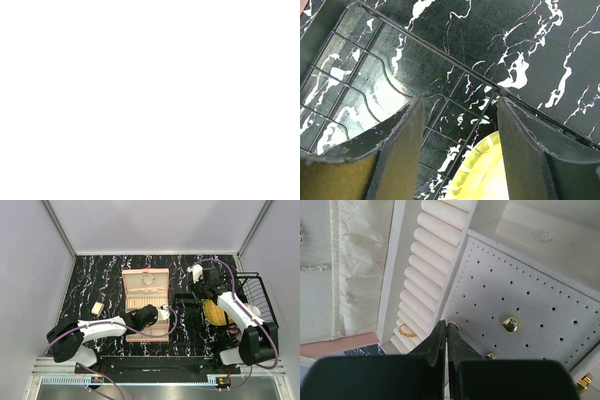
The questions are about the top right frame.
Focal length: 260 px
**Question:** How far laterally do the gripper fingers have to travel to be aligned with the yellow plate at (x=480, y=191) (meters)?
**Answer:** Right: 0.019 m

